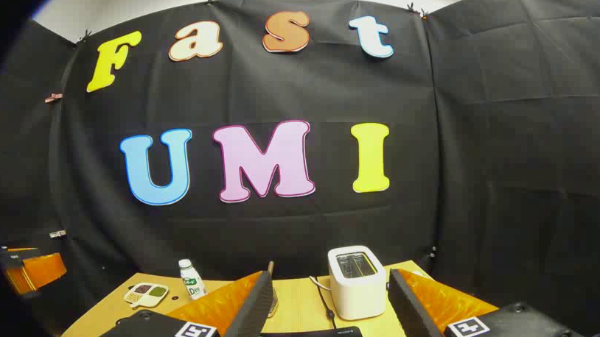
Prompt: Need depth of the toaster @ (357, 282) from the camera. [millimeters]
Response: 482

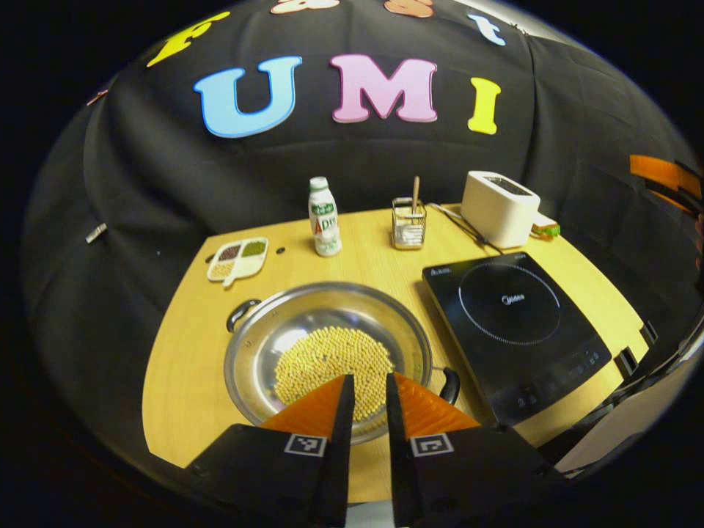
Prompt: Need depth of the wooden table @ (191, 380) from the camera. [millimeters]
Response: 300

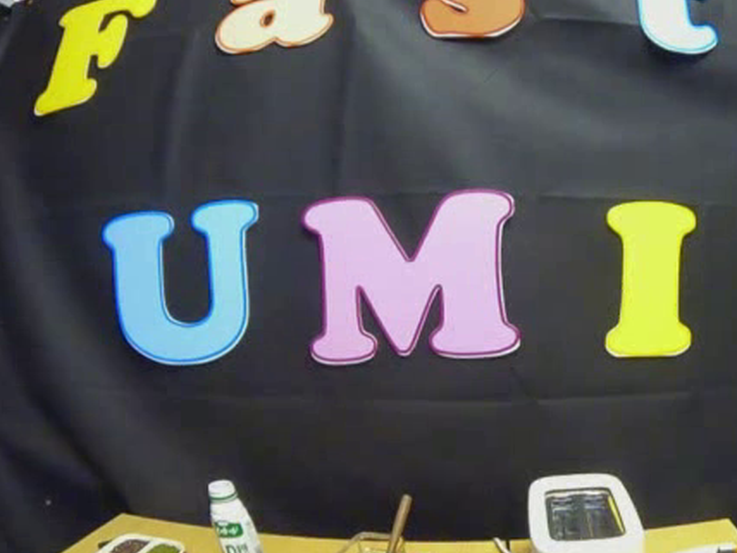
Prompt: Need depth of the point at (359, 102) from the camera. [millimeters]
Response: 1011

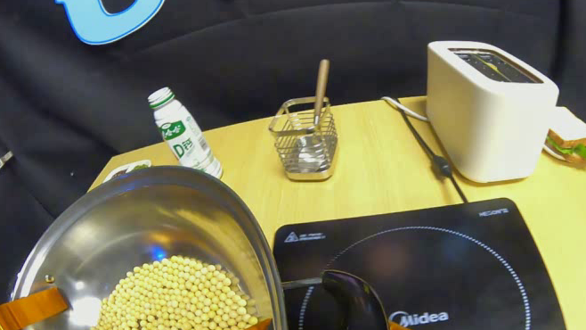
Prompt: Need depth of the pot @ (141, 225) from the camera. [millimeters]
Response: 217

